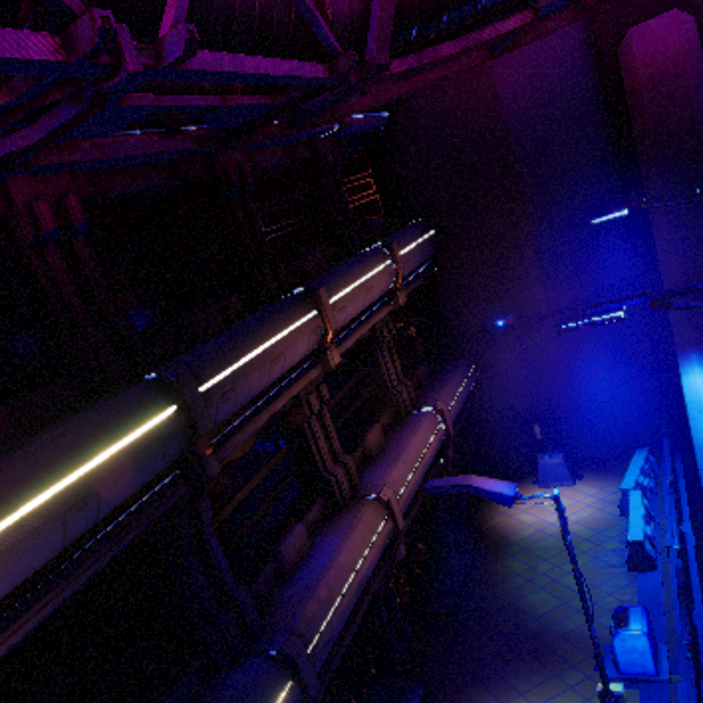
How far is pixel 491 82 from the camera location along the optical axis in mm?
20139

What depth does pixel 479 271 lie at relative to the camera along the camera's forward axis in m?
21.8

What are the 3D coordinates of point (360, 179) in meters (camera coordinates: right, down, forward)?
(0.08, -4.99, 20.10)

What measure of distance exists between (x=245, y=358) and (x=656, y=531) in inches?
516

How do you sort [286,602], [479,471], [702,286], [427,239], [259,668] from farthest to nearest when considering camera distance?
1. [479,471]
2. [427,239]
3. [286,602]
4. [259,668]
5. [702,286]

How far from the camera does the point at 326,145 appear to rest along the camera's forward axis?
1718cm

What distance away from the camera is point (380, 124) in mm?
20066

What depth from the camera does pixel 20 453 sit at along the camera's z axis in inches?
248

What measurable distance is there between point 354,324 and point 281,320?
4110mm

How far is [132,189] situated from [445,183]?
1290 cm

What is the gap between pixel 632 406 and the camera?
22.8 meters

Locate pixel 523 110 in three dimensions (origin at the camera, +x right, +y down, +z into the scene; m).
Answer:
(4.68, -6.75, 20.49)

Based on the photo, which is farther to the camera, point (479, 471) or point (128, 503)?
point (479, 471)

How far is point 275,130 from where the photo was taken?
38.2 feet

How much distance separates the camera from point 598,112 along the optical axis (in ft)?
69.8

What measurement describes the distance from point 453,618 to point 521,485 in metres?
7.39

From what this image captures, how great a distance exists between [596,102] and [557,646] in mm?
15493

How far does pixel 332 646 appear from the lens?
11.4 meters

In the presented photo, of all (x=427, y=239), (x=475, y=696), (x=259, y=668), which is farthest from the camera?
(x=427, y=239)

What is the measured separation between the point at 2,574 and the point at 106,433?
6.85 feet

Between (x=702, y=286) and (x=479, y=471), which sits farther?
(x=479, y=471)

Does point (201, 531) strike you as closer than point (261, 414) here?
Yes

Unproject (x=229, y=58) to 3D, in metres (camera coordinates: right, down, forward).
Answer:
(-1.26, -2.85, 6.59)
